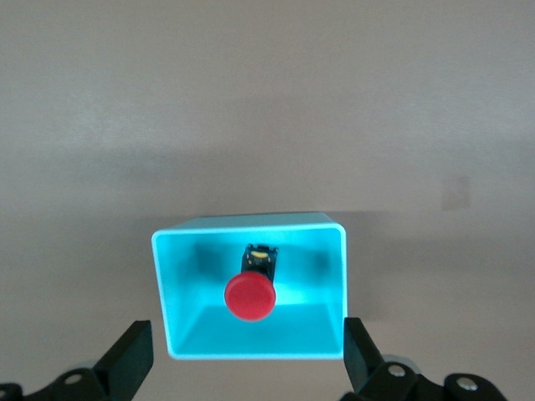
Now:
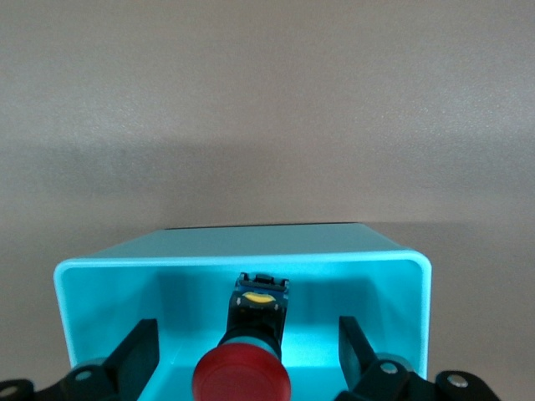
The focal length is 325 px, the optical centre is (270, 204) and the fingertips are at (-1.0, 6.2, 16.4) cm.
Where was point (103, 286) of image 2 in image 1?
[172, 249]
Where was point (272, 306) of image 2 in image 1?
[267, 259]
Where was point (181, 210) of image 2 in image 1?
[210, 203]
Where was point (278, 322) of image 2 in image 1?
[270, 269]
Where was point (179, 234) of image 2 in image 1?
[211, 219]
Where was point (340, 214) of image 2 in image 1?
[307, 206]
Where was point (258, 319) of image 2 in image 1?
[258, 266]
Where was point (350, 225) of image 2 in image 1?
[312, 213]
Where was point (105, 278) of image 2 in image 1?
[173, 245]
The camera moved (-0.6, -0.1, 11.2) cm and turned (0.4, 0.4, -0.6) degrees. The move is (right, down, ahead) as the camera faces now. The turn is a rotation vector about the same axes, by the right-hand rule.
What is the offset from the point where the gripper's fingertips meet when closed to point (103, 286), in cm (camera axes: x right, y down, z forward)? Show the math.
Same point in image 1: (172, 249)
Lens distortion: small
With the camera's turn undone = (172, 249) rotated by (-0.4, -0.4, 0.6) degrees = (169, 250)
Shift in x = 169 - 103 = 66 px
Pixels from centre = 169 - 270 = -101 px
Depth = (focal length * move right - pixels from centre * move ahead) / shift = (325 * (-0.6) - (-101) * 11.2) / 66 = (-195 - (-1131.2)) / 66 = 936.2 / 66 = 14.2 cm
Right of the camera = (x - centre x) * depth / focal length = (103 - 270) * 14.2 / 325 = -7.3 cm
Down from the camera = (y - centre y) * depth / focal length = (286 - 204) * 14.2 / 325 = 3.6 cm
Offset = (right, down, depth) - fingertips = (-7.3, 3.6, 14.2) - (-1.0, 6.2, 16.4) = (-6.3, -2.6, -2.2) cm
Between the fingers? no
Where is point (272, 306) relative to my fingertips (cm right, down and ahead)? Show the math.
Same point in image 1: (267, 259)
Lens distortion: small
With the camera's turn undone = (267, 259) rotated by (-0.4, -0.4, 0.6) degrees = (264, 261)
Shift in y = 261 - 306 = -45 px
Pixels from centre = 261 - 204 = 57 px
Depth = (focal length * move down - pixels from centre * move ahead) / shift = (325 * (-0.1) - 57 * 11.2) / (-45) = (-32.5 - 638.4) / (-45) = -670.9 / (-45) = 14.9 cm
Right of the camera = (x - centre x) * depth / focal length = (272 - 270) * 14.9 / 325 = 0.1 cm
Down from the camera = (y - centre y) * depth / focal length = (306 - 204) * 14.9 / 325 = 4.7 cm
Offset = (right, down, depth) - fingertips = (0.1, 4.7, 14.9) - (-1.0, 6.2, 16.4) = (1.1, -1.5, -1.5) cm
Between the fingers? maybe
